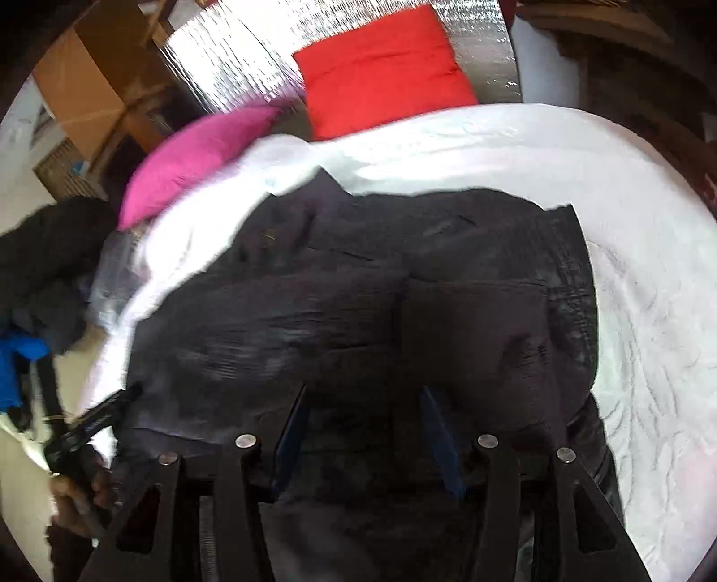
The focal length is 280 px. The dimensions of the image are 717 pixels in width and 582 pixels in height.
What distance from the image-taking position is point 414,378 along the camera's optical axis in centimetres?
12.5

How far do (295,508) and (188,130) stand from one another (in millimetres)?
701

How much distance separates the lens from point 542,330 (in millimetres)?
113

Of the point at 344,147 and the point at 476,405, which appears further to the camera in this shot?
the point at 344,147

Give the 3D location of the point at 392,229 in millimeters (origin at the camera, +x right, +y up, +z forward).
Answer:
(22, 63, 199)

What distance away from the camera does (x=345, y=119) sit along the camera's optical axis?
1.538ft

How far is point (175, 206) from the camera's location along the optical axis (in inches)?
17.63

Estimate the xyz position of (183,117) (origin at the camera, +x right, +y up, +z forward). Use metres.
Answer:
(-0.610, 0.671, 0.605)

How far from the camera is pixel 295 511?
0.390 ft

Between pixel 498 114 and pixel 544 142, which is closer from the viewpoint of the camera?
pixel 544 142

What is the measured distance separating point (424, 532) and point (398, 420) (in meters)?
0.06

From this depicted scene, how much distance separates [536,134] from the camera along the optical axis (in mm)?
258

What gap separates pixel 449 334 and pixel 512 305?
36 mm

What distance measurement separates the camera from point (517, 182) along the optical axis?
0.695 ft

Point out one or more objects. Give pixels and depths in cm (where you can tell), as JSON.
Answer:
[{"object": "jacket", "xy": [358, 291], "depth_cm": 15.2}, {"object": "silver foil panel", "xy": [233, 58]}]

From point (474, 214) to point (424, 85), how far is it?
456 millimetres

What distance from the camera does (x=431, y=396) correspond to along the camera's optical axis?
105 mm

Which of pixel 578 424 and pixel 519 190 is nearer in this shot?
pixel 578 424
